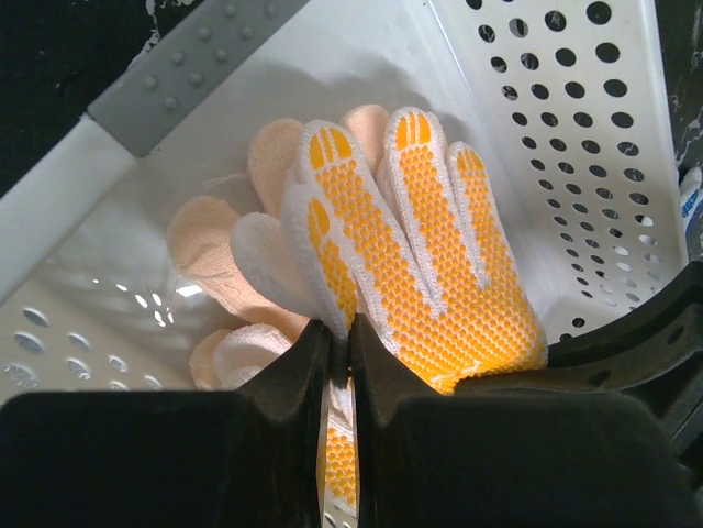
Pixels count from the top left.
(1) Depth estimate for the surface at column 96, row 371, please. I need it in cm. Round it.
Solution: 17 centimetres from the camera.
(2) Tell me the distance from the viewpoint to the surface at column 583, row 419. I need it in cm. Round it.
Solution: I'd say 3 centimetres.
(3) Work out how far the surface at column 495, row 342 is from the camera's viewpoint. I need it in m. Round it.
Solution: Around 0.17 metres.
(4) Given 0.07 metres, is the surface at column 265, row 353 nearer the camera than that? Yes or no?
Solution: No
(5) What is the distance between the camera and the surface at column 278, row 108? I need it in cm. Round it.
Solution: About 17 centimetres.
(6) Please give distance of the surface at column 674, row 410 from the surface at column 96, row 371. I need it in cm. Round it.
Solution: About 21 centimetres apart.
